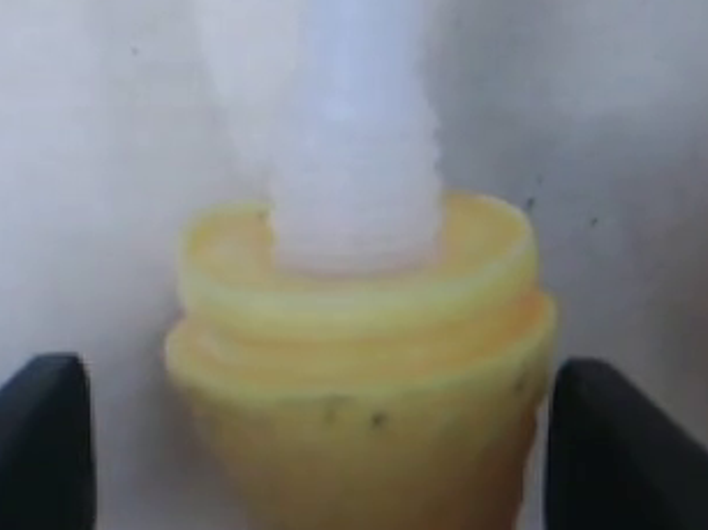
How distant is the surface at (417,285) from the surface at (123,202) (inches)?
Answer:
2.0 in.
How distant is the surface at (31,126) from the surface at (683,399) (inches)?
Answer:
4.0 in.
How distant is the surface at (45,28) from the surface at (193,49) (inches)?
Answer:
0.7 in.
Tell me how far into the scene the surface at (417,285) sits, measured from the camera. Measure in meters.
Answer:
0.105 m.
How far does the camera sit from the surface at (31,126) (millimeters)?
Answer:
136 mm.
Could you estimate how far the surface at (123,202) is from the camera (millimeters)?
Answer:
141 mm.
